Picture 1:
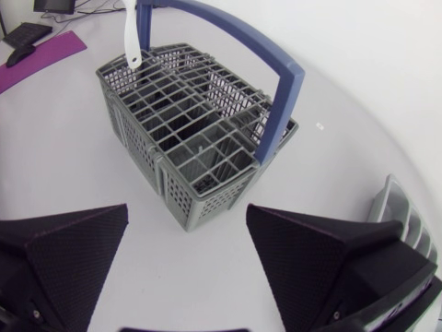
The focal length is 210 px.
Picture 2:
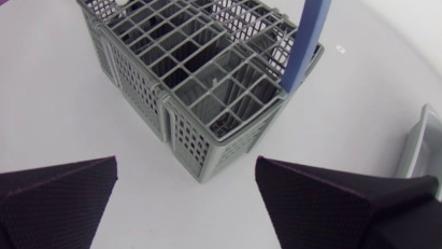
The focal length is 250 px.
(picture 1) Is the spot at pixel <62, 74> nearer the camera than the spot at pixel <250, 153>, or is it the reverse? The spot at pixel <250, 153>
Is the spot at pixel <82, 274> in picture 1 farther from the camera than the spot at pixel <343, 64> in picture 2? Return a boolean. False
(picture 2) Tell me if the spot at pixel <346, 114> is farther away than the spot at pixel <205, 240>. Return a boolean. True
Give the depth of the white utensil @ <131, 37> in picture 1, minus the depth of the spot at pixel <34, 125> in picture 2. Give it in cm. -6.1cm
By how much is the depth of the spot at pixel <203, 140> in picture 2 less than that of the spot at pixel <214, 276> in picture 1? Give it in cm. 5.8cm
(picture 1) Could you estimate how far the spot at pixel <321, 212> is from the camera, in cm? Roughly 31.2cm
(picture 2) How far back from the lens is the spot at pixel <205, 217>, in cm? Roughly 24.2cm
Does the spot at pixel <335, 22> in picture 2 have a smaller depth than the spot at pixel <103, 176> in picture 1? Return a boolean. False
